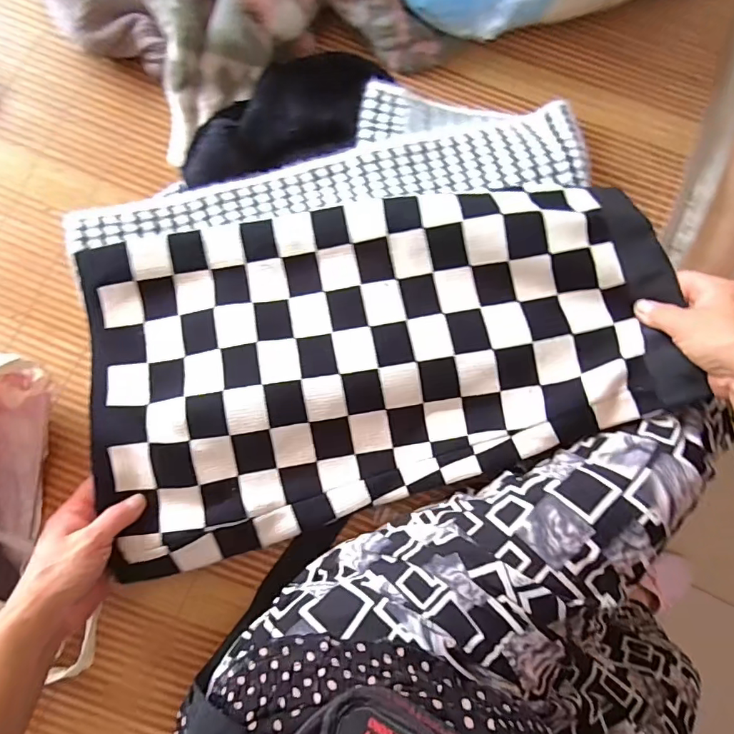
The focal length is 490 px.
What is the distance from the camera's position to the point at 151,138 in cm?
51.0

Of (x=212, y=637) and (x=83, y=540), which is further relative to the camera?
(x=212, y=637)

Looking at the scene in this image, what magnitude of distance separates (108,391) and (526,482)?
356mm

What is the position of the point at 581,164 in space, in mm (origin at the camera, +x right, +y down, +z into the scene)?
(203, -191, 471)

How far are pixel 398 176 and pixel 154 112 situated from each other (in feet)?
0.864

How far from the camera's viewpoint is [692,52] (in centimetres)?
56.3

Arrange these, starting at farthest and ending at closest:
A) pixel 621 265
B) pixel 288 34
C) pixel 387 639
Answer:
pixel 288 34, pixel 621 265, pixel 387 639

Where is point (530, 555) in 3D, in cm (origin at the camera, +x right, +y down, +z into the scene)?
(11.7, 13.6, 34.5)

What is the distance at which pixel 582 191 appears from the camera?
1.419 ft

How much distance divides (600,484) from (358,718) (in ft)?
0.780

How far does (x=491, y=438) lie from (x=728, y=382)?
0.173 meters

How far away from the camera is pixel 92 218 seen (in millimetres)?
458

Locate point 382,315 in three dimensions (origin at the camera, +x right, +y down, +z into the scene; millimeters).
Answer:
(13, -45, 431)

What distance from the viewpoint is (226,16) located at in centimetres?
46.5

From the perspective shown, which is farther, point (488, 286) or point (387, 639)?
point (488, 286)

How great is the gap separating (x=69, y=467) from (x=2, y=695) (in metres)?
0.207

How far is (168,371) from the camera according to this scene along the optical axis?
1.393ft

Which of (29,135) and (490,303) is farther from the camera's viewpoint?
(29,135)

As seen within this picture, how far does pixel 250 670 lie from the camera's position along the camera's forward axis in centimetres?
31.9

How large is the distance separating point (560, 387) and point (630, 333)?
0.229ft

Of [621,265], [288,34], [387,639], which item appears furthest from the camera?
[288,34]

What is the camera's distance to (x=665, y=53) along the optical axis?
565 mm

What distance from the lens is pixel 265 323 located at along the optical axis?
433 mm
